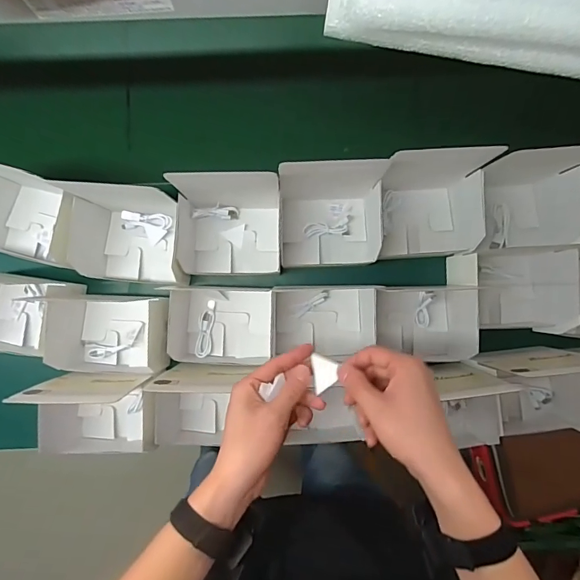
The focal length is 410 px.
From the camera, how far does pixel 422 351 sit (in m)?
0.68

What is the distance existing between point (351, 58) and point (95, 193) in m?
0.55

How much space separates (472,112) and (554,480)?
2.734 ft

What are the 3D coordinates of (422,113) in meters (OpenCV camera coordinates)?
(0.267, -0.356, 0.835)

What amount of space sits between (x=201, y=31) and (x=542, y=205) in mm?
686

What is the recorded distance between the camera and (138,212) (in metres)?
0.70

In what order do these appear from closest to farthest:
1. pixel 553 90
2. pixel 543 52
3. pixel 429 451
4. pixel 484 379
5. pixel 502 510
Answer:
pixel 543 52
pixel 429 451
pixel 484 379
pixel 553 90
pixel 502 510

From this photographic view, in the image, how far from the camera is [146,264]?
0.69 meters

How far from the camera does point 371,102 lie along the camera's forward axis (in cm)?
84.9

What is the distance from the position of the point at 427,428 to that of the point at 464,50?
29.4 cm

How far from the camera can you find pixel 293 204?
67.8cm

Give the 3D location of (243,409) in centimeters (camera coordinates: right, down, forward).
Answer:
(-4.7, 12.0, 41.7)

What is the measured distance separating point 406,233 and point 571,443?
2.168 feet

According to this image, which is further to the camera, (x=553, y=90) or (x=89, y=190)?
(x=553, y=90)

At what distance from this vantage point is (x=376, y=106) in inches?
33.58

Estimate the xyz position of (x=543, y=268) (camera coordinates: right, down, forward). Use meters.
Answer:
(0.419, -0.036, 0.686)

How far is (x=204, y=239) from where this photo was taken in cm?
68.6

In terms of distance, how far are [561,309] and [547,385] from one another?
0.443 feet

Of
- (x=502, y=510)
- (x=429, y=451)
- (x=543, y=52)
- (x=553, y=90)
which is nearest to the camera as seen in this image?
(x=543, y=52)

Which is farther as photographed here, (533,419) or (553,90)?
(553,90)

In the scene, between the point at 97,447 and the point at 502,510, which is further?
the point at 502,510

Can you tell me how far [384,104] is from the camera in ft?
2.78

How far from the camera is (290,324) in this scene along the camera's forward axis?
2.244 ft
